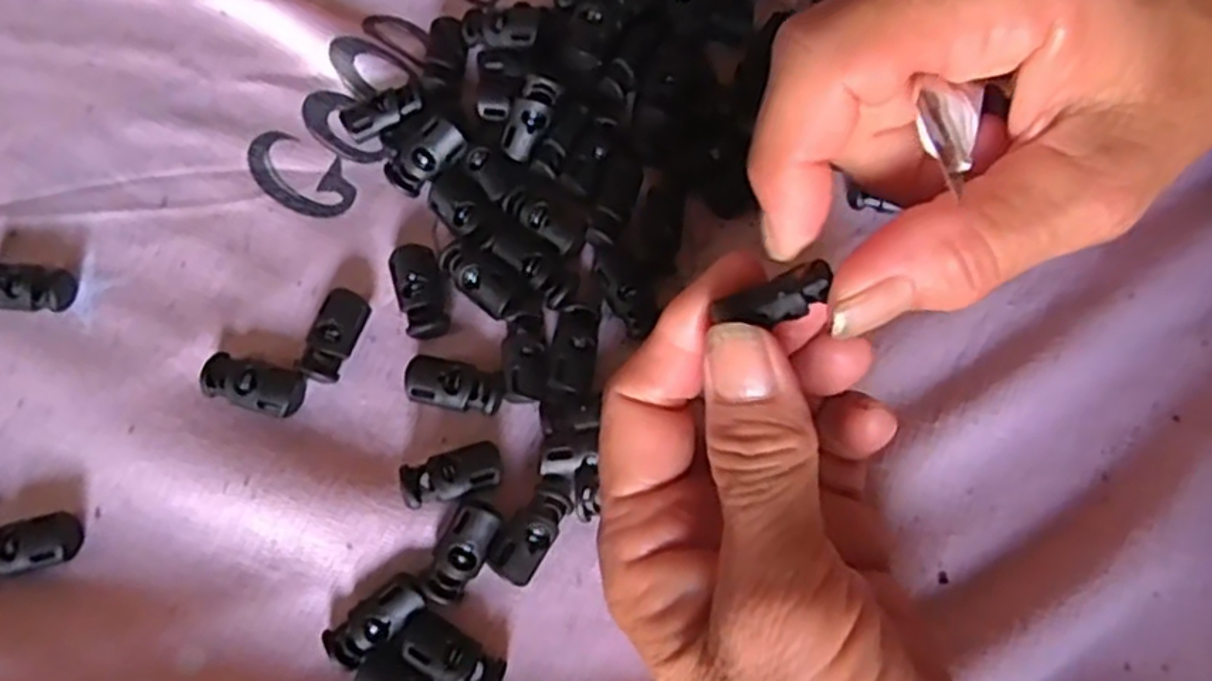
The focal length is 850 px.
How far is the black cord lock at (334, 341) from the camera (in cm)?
25.2
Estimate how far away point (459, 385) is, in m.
0.242
